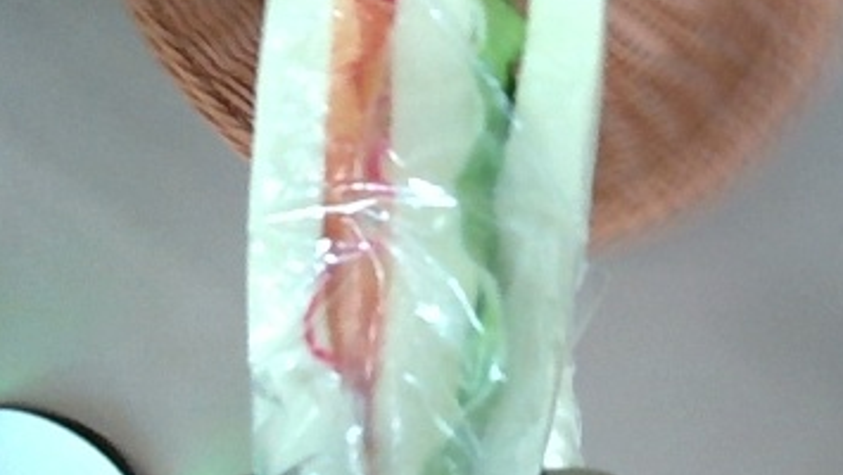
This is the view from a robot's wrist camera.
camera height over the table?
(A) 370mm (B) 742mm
A
